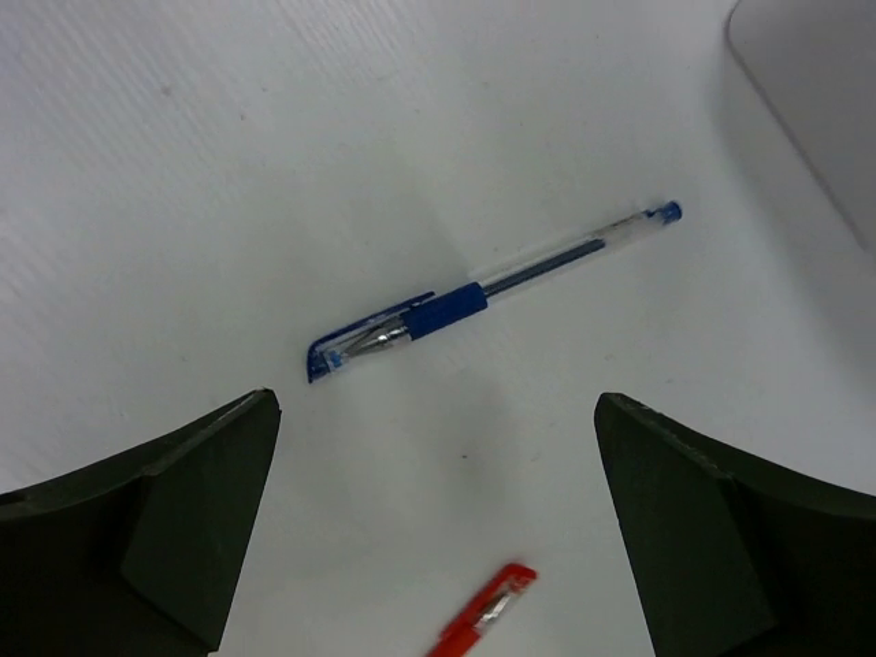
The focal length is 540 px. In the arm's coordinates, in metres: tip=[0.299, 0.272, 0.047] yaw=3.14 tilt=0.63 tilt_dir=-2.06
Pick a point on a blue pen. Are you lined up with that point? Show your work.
Blue pen: pixel (405, 322)
Spot straight below the gripper: (395, 350)
Offset right in the picture ≈ 0.003 m
Offset up in the picture ≈ 0.011 m
Picture right, in the arm's axes = (cos(yaw), sin(yaw)) = (cos(3.14), sin(3.14)) = (-1.000, 0.002)
Picture up, in the arm's axes = (-sin(yaw), cos(yaw)) = (-0.002, -1.000)
Move = offset right × picture right + offset up × picture up = 0.003 × (-1.000, 0.002) + 0.011 × (-0.002, -1.000) = (-0.003, -0.011) m
Target = tip + move = (0.299, 0.272) + (-0.003, -0.011) = (0.296, 0.261) m
Length of the move = √((-0.003)² + (-0.011)²) = 0.011 m
Lined up (within 0.02 m)? 0.011 < 0.02, so yes
